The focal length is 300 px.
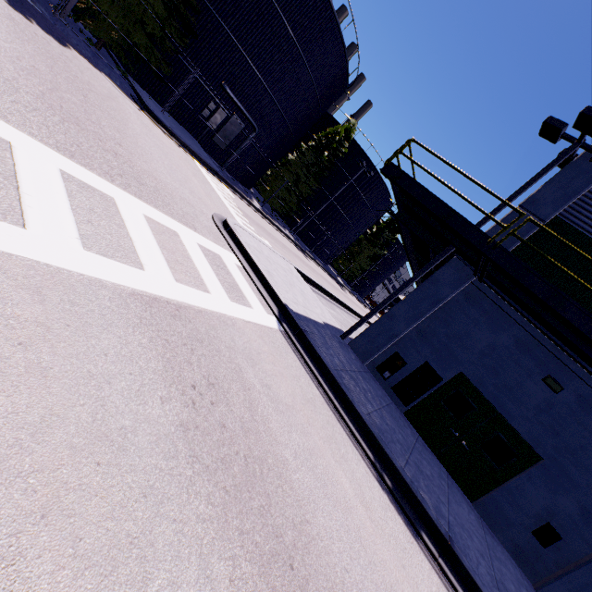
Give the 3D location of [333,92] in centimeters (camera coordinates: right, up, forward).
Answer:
(310, 1678, 2447)

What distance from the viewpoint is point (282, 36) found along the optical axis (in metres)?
18.8

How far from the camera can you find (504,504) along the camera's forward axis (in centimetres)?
842

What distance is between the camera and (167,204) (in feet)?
23.3

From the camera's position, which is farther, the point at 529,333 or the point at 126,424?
the point at 529,333

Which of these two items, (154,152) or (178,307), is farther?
(154,152)

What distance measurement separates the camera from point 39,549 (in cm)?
157

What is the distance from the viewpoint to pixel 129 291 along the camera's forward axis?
368 centimetres

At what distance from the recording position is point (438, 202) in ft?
27.1

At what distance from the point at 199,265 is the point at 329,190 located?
106 ft

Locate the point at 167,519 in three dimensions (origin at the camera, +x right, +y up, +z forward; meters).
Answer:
(-0.94, -1.64, 2.18)

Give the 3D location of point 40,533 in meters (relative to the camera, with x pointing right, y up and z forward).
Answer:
(-1.40, -1.30, 1.62)

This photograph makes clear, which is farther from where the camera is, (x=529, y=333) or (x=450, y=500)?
(x=529, y=333)

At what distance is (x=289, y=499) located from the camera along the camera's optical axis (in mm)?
3328

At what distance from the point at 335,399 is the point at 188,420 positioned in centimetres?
420

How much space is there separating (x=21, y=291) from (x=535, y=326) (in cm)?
1171

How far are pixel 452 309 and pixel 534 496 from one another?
220 inches

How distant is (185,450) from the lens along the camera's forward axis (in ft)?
8.86

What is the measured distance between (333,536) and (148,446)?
249 cm

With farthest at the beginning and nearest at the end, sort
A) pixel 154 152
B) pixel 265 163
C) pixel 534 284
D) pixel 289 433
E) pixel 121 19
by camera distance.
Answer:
pixel 265 163 → pixel 121 19 → pixel 154 152 → pixel 534 284 → pixel 289 433

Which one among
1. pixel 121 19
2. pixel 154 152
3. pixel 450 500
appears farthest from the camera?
pixel 121 19

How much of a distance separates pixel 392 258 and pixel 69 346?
57.6 m

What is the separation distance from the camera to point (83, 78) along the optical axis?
928 centimetres
